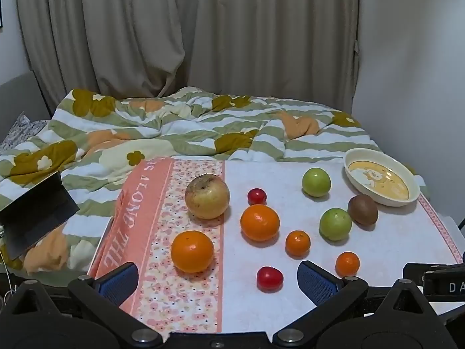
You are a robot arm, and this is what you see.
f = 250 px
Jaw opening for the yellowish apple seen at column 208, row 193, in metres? ~0.069 m
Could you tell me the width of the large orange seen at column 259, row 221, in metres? ~0.059 m
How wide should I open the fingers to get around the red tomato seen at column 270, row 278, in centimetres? ~3.5 cm
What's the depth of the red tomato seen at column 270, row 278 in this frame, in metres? ~0.304 m
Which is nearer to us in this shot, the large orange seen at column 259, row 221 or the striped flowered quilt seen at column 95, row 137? The large orange
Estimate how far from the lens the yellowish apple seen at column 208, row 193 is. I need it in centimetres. ~37.3 cm
